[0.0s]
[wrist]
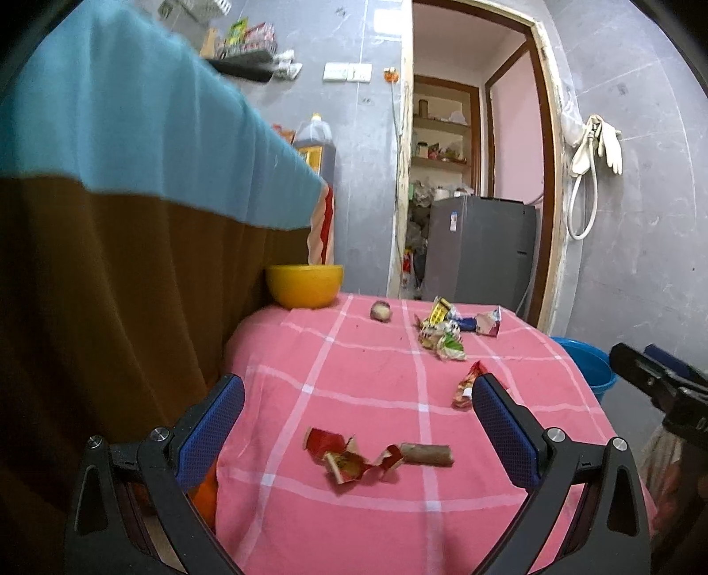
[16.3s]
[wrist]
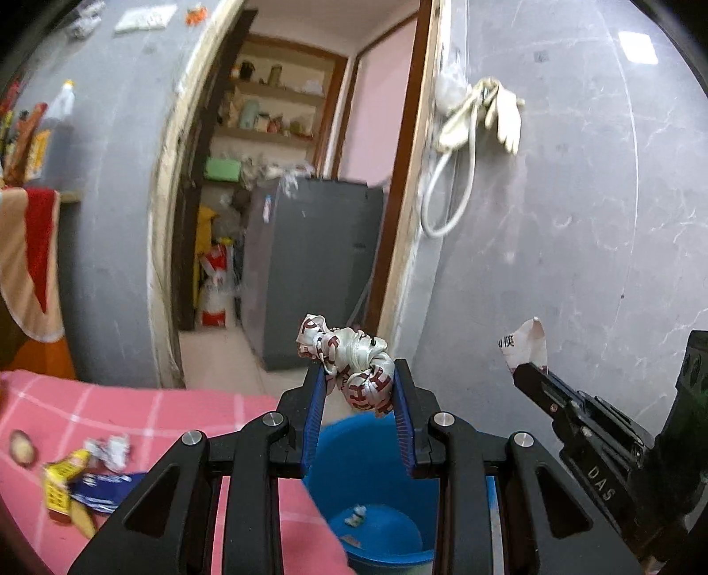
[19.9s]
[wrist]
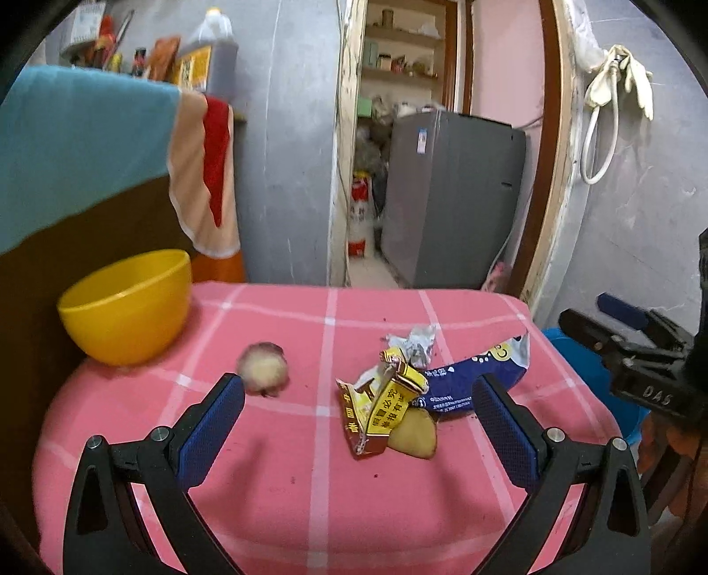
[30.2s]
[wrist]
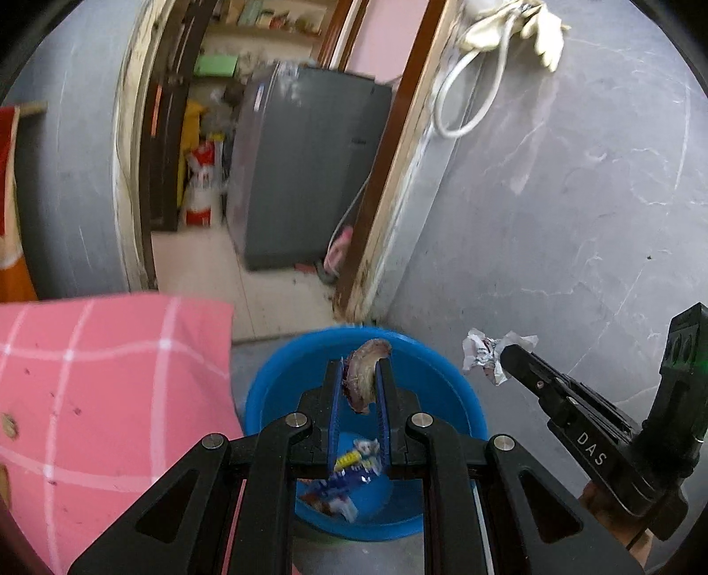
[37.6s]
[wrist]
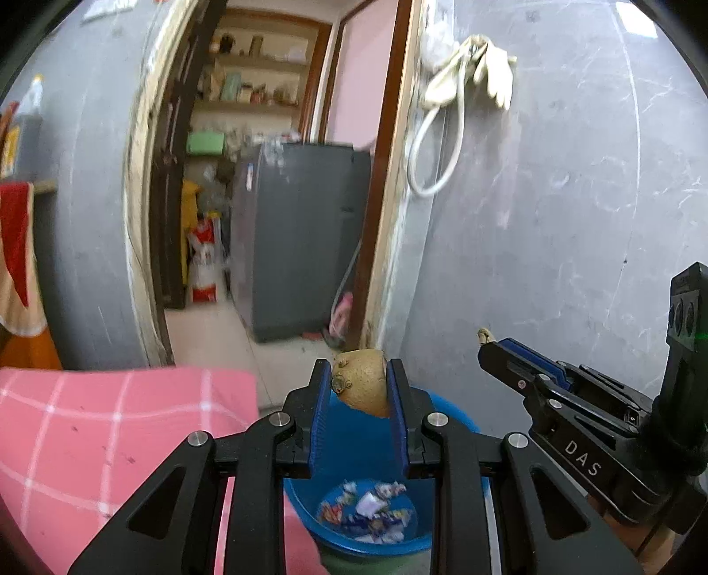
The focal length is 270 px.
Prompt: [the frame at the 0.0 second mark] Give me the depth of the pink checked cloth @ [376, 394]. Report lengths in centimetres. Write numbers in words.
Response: Twenty-four centimetres.

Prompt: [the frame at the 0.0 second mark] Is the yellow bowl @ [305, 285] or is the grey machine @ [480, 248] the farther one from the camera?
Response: The grey machine.

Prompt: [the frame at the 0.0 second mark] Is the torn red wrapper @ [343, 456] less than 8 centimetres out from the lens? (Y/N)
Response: N.

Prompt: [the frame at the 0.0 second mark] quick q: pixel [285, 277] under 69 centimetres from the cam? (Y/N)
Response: Y.

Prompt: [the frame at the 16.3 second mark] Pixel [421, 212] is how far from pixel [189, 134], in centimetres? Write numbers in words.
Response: Sixty-four centimetres.

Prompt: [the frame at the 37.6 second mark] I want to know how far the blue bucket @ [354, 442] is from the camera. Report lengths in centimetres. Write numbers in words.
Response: Forty-three centimetres.

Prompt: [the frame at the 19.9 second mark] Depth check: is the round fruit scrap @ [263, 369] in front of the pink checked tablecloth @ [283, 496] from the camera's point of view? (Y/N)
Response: N.

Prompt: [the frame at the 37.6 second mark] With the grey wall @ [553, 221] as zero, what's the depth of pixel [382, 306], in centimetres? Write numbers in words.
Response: Forty-two centimetres.

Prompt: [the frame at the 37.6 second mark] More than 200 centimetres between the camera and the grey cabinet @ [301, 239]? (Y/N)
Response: N.

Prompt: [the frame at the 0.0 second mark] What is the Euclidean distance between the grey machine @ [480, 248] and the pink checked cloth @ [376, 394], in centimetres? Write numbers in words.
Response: One hundred twenty-four centimetres.

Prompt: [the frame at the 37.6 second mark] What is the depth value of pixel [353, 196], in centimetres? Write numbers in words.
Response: One hundred ten centimetres.

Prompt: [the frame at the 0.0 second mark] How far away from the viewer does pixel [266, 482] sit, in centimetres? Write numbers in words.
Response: Fourteen centimetres.

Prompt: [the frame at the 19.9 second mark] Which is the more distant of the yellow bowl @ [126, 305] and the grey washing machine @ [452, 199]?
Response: The grey washing machine.

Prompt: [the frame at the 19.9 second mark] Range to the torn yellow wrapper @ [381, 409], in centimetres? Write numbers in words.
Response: Fourteen centimetres.

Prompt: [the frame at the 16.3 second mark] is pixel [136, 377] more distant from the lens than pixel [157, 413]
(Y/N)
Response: Y.

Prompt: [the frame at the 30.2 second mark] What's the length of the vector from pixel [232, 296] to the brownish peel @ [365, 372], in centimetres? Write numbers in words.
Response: Ninety-seven centimetres.

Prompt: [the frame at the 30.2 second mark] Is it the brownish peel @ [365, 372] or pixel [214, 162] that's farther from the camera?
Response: Pixel [214, 162].

